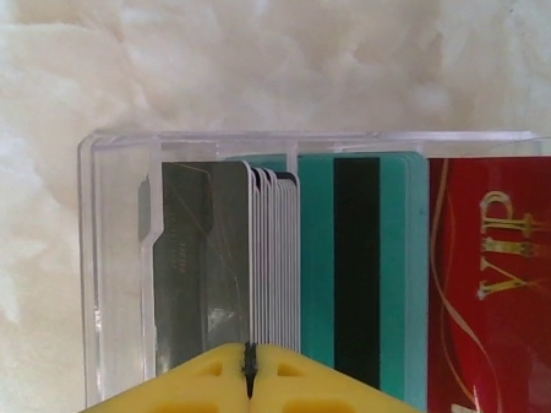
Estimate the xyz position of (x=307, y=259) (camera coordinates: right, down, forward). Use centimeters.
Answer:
(0.9, 1.4, 13.2)

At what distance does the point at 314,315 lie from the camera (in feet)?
0.43

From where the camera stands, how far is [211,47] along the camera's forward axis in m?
0.16

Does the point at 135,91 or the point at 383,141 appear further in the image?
the point at 383,141

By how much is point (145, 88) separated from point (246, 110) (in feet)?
0.12

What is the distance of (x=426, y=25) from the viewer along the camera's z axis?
191 mm

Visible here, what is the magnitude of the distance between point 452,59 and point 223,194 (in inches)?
5.24

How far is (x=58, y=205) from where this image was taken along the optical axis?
14.7cm

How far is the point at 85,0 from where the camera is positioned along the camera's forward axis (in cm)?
14.5

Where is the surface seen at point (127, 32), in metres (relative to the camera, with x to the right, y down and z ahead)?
(-0.048, -0.056, 0.150)

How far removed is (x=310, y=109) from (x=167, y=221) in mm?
79

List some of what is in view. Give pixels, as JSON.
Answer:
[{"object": "clear plastic tray", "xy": [120, 257]}]

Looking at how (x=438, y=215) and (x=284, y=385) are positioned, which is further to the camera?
(x=438, y=215)

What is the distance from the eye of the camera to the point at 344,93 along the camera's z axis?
18.0 cm

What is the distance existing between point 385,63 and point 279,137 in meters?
0.05

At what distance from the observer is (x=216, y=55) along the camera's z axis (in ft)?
0.53

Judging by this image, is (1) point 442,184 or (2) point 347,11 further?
(2) point 347,11

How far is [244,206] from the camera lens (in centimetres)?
10.7
